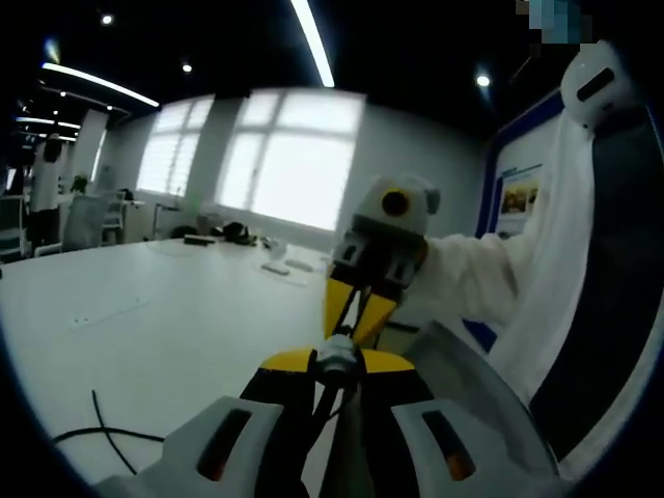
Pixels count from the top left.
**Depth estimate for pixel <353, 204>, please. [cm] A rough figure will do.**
~240 cm

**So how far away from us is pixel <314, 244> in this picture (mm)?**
~2516 mm

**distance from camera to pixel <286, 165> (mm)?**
~2436 mm

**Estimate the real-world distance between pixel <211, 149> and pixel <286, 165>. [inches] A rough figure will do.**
~49 in

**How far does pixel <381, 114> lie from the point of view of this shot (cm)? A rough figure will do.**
~220 cm

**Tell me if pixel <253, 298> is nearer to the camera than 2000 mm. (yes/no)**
yes

